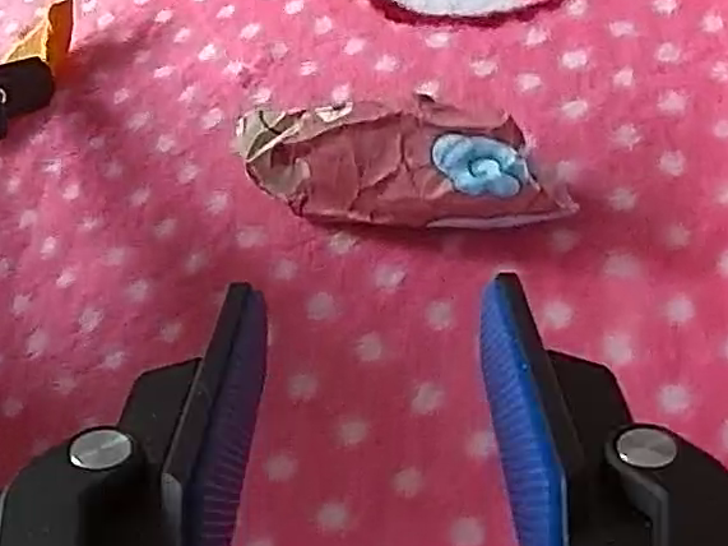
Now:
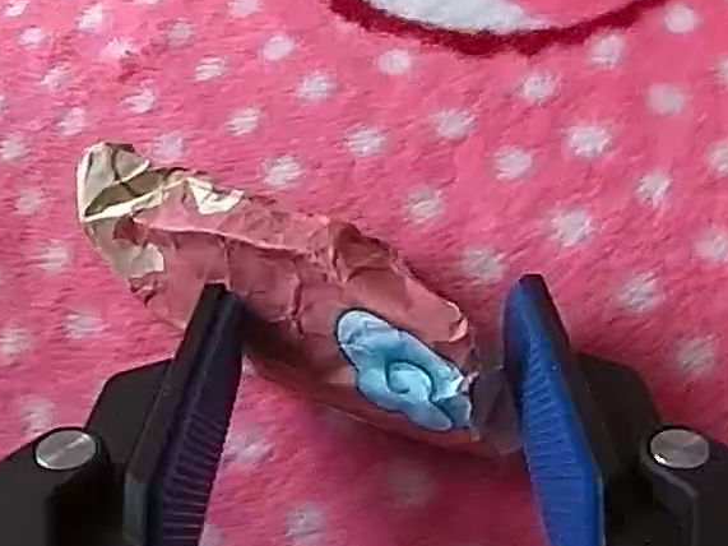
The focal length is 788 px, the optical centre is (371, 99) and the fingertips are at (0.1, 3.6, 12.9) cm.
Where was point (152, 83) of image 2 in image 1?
[267, 83]
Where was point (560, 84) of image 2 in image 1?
[550, 32]
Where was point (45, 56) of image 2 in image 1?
[177, 82]
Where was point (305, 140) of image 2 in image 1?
[387, 95]
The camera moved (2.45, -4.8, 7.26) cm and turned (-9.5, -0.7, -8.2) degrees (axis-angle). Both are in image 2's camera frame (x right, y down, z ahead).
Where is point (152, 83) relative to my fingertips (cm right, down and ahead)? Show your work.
Match in image 1: (267, 83)
Lens distortion: small
Corrected for the turn = (267, 83) rotated by (9.5, 0.7, 8.2) degrees = (288, -63)
Parallax in y = -63 - 83 = -146 px
Pixels from centre = -63 - 99 = -162 px
Depth = (focal length * move down - pixels from centre * move ahead) / parallax = (788 * (-4.8) - (-162) * 7.26) / (-146) = (-3782.4 - (-1176.12)) / (-146) = -2606.28 / (-146) = 17.9 cm
Right of the camera ≈ -5.1 cm
Down from the camera ≈ -0.4 cm
From the fingertips = (right, down, depth) - fingertips = (-5.1, -0.4, 17.9) - (0.1, 3.6, 12.9) = (-5.2, -4.0, 5.0) cm
Between the fingers? no
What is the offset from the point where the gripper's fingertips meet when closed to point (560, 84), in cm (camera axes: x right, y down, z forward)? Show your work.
Match in image 1: (550, 32)
Lens distortion: small
Corrected for the turn = (550, 32) rotated by (9.5, 0.7, 8.2) degrees = (582, -75)
Parallax in y = -75 - 84 = -159 px
Pixels from centre = -75 - 99 = -174 px
Depth = (focal length * move down - pixels from centre * move ahead) / parallax = (788 * (-4.8) - (-174) * 7.26) / (-159) = (-3782.4 - (-1263.24)) / (-159) = -2519.16 / (-159) = 15.8 cm
Right of the camera = (x - centre x) * depth / focal length = (560 - 371) * 15.8 / 788 = 3.8 cm
Down from the camera = (y - centre y) * depth / focal length = (84 - 99) * 15.8 / 788 = -0.3 cm
From the fingertips = (right, down, depth) - fingertips = (3.8, -0.3, 15.8) - (0.1, 3.6, 12.9) = (3.7, -3.9, 2.9) cm
Between the fingers? no
